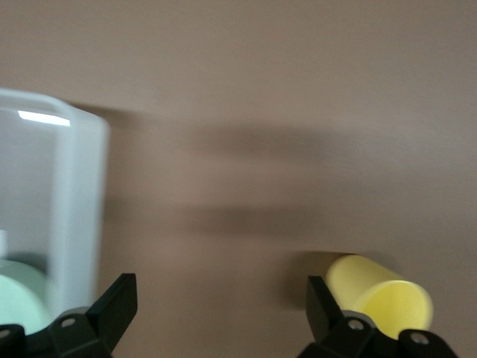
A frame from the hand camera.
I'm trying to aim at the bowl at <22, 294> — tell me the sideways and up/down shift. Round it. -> 20cm left, 6cm down.
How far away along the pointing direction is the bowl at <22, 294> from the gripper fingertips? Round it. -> Roughly 11cm.
